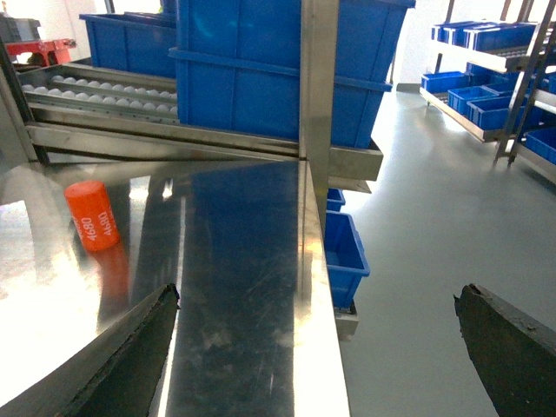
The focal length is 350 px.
Operator: Is the small blue bin near [343, 247] to the left or right of the capacitor in the image?
Robot: Right.
Operator: Is the small blue bin near [343, 247] farther from or closer to the camera than the capacitor? State which.
Robot: Farther.
